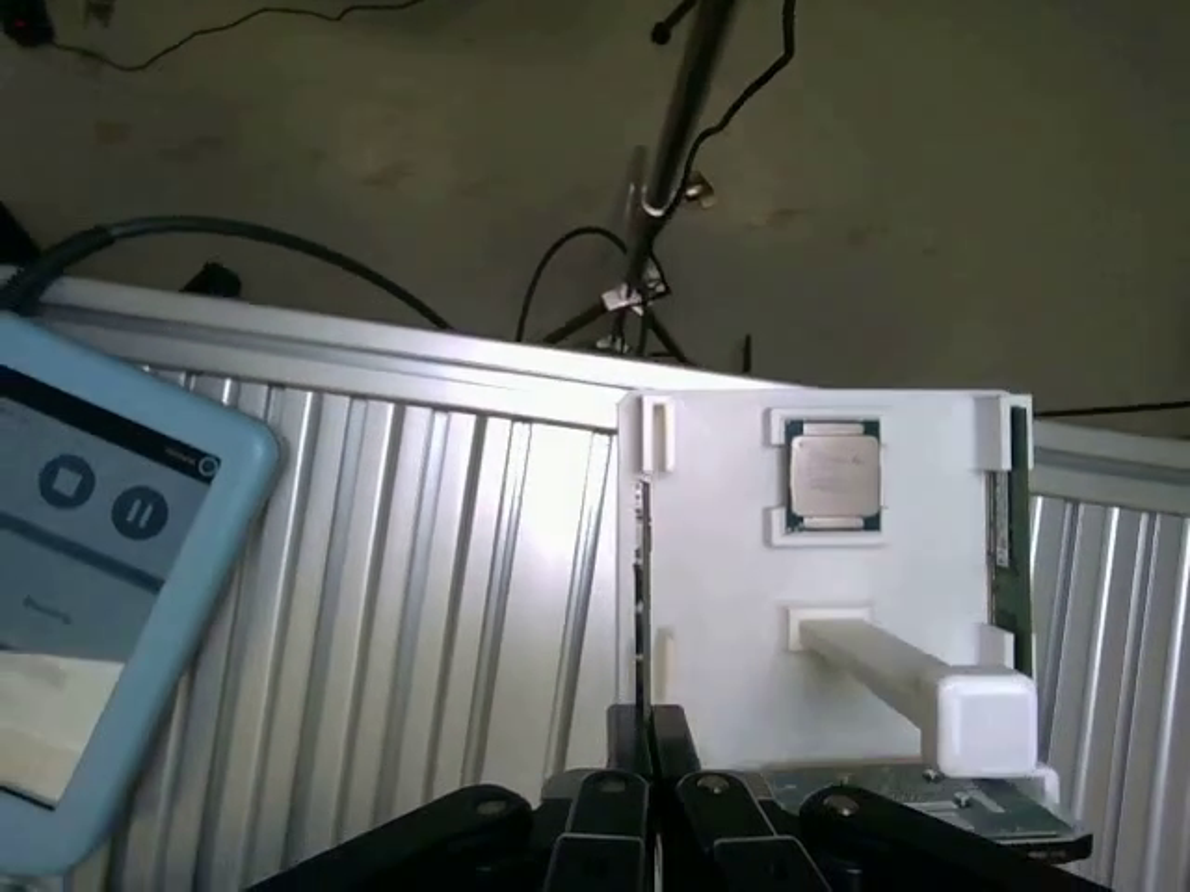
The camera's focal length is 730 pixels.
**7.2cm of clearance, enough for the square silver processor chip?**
Yes

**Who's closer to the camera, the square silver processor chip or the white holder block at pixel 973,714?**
The white holder block

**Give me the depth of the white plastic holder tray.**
34.3cm

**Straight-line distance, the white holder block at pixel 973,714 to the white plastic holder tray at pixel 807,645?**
13.5cm

